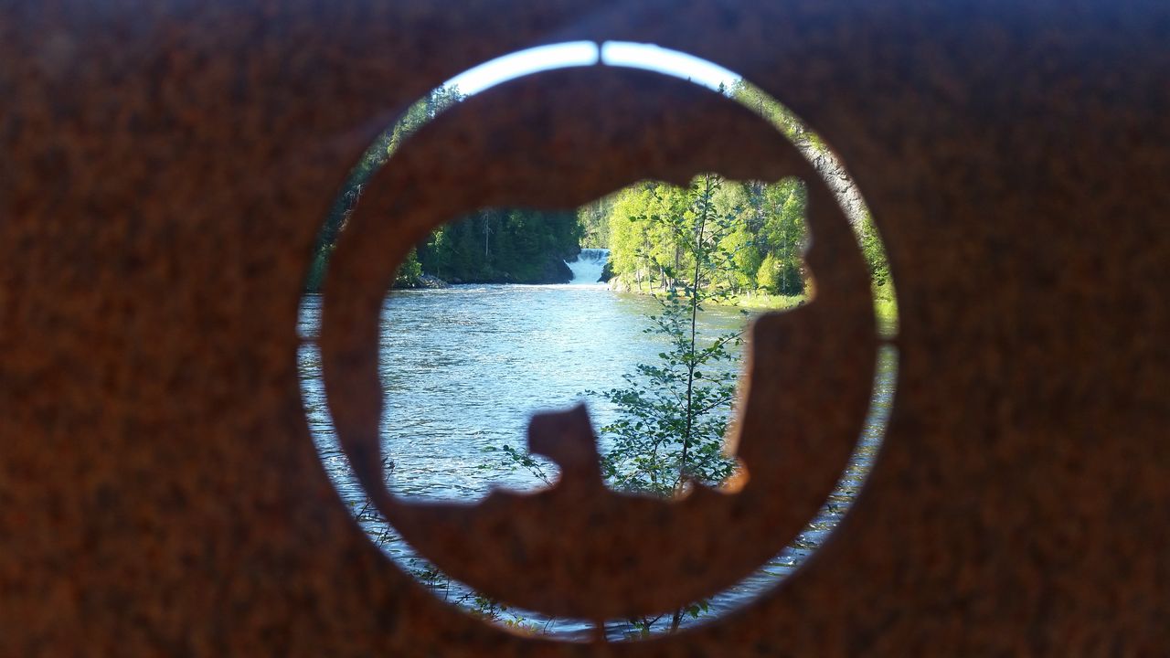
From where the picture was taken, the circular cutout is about 420mm away.
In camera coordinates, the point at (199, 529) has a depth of 418mm.
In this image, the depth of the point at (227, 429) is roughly 417mm.
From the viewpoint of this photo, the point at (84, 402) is 418mm away.
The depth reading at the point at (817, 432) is 420mm.
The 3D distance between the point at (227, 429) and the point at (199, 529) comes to 35mm.
